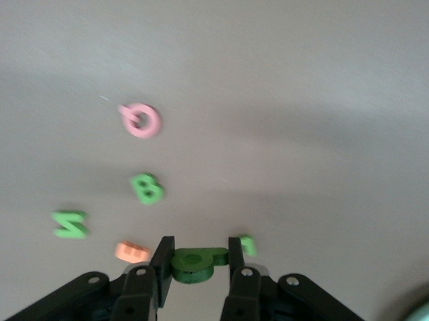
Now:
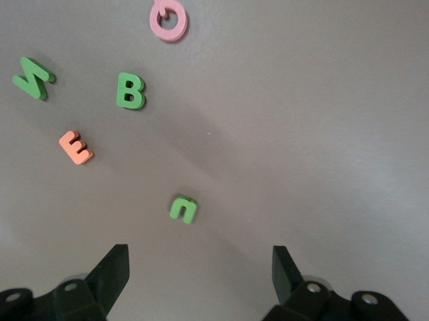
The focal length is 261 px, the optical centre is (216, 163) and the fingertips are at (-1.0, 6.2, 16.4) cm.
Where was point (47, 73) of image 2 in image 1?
[78, 214]
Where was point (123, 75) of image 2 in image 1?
[133, 180]
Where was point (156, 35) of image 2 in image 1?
[139, 136]
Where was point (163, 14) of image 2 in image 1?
[135, 119]
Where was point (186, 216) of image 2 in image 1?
[250, 251]
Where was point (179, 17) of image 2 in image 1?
[149, 114]
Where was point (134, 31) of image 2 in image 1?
[121, 144]
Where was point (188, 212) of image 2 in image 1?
[250, 248]
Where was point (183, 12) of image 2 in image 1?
[149, 108]
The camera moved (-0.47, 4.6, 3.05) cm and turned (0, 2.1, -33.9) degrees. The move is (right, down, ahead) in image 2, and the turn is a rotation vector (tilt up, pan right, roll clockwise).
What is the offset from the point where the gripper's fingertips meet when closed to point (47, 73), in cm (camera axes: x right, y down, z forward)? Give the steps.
Same point in image 1: (78, 214)
Lens distortion: small
With the camera's turn undone = (78, 214) rotated by (0, -2.1, 33.9) degrees = (61, 125)
Disparity in y = 125 − 73 = 52 px
Pixels from centre = 125 − 163 = -38 px
Depth = (focal length × move down − pixels from centre × move ahead) ÷ disparity = (261 × 4.6 − (-38) × 3.05) ÷ 52 = (1200.6 − (-115.9)) ÷ 52 = 1316.5 ÷ 52 = 25.3 cm
Right of the camera ≈ -16.6 cm
Down from the camera ≈ -8.9 cm
Offset = (right, down, depth) − fingertips = (-16.6, -8.9, 25.3) − (-1.0, 6.2, 16.4) = (-15.6, -15.1, 8.9) cm
Would the fingertips close on that exact spot? no
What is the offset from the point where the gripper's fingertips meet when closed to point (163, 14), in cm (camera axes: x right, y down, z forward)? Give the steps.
Same point in image 1: (135, 119)
Lens distortion: small
With the camera's turn undone = (135, 119) rotated by (0, -2.1, 33.9) degrees = (164, 78)
Disparity in y = 78 − 14 = 64 px
Pixels from centre = 78 − 163 = -85 px
Depth = (focal length × move down − pixels from centre × move ahead) ÷ disparity = (261 × 4.6 − (-85) × 3.05) ÷ 64 = (1200.6 − (-259.25)) ÷ 64 = 1459.85 ÷ 64 = 22.8 cm
Right of the camera ≈ -4.7 cm
Down from the camera ≈ -13.2 cm
Offset = (right, down, depth) − fingertips = (-4.7, -13.2, 22.8) − (-1.0, 6.2, 16.4) = (-3.7, -19.4, 6.4) cm
Would the fingertips close on that exact spot? no
